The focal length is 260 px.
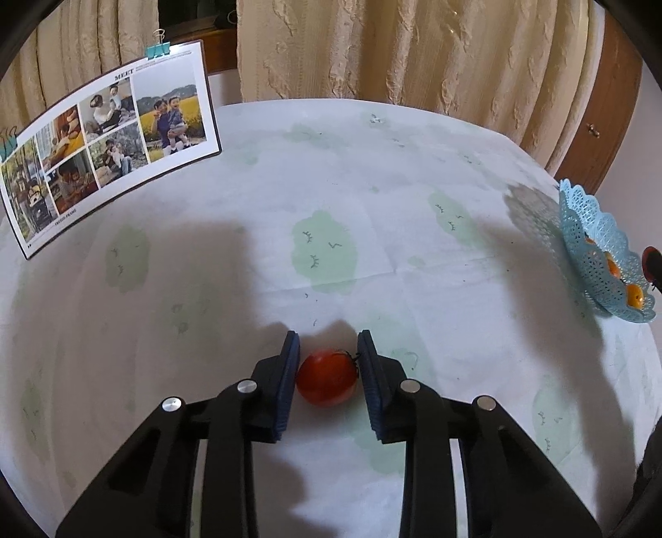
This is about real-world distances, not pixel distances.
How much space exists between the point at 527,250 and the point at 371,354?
0.207 m

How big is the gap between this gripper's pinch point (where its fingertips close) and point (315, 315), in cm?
1.7

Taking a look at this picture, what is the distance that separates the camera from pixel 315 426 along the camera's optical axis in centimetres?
10.5

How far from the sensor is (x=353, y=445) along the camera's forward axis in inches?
3.93

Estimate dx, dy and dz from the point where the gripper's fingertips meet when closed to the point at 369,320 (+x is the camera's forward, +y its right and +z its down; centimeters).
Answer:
(1.1, 2.4, -0.8)

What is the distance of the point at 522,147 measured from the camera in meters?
0.655

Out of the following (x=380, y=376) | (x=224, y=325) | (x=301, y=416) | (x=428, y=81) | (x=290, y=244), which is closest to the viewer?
(x=380, y=376)

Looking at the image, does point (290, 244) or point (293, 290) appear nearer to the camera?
point (293, 290)

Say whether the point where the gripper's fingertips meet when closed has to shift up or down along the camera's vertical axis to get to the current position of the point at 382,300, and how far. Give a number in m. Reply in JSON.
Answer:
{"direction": "up", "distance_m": 0.019}

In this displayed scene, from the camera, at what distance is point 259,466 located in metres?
0.089

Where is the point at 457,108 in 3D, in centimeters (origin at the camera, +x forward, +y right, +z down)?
(61.5, 41.7, -53.0)

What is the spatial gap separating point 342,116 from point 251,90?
286mm

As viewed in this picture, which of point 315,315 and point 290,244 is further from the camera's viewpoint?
point 290,244

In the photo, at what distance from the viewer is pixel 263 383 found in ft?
0.273

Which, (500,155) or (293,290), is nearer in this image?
(293,290)

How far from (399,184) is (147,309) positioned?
0.233 metres

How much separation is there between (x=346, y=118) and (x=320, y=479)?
0.390m

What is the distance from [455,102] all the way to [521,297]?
76.1 centimetres

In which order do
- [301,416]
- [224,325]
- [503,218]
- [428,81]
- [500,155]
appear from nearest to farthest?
[301,416] → [224,325] → [503,218] → [500,155] → [428,81]

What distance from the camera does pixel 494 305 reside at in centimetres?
15.2

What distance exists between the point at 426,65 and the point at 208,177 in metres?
0.622

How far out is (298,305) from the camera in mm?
144

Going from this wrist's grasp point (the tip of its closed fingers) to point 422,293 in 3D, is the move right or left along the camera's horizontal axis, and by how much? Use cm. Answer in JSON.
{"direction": "right", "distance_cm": 6.1}

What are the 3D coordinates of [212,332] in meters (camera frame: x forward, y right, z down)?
(0.128, -0.064, 0.033)

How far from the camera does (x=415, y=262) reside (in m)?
0.170

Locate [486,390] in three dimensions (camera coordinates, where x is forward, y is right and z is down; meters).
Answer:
(0.116, 0.093, 0.069)

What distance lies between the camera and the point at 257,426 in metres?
0.064
